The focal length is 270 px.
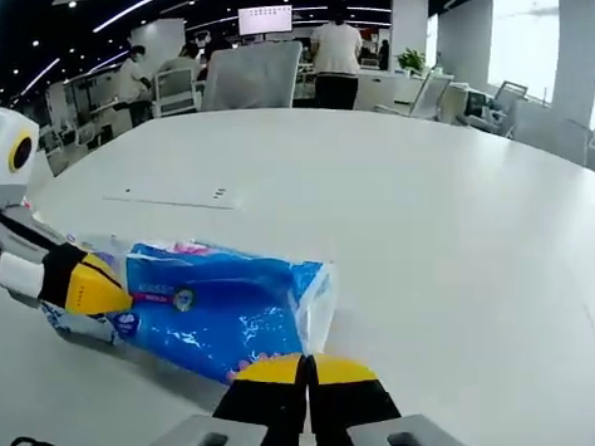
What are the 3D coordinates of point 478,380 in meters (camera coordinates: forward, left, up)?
(0.143, -0.140, -0.119)

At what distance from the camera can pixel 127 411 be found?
0.130 m

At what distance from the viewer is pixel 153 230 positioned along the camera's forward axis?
0.310 meters

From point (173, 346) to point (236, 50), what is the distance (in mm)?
1157

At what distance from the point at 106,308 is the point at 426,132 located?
0.756 metres

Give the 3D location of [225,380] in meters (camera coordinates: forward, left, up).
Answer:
(0.122, 0.040, -0.085)

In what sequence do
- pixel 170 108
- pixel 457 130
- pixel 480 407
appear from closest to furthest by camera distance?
pixel 480 407 < pixel 457 130 < pixel 170 108

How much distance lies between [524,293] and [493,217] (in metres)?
0.146

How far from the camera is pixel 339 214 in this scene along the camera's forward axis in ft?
1.059

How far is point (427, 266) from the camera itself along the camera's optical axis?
245mm

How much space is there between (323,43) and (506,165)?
7.255ft

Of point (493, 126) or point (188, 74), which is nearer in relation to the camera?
point (493, 126)

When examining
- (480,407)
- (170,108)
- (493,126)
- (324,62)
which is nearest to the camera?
(480,407)

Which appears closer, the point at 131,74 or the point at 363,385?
the point at 363,385

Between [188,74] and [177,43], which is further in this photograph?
[177,43]

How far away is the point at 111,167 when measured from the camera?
0.533 metres

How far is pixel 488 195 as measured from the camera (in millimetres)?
365

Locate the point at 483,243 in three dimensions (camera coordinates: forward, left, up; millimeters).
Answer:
(269, -230, -22)

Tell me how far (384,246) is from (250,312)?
179mm

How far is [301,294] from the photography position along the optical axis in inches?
5.61

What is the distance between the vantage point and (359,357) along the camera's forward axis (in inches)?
6.84

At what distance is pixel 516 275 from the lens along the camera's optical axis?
0.222 metres

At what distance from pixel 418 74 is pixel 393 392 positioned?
11.550 ft
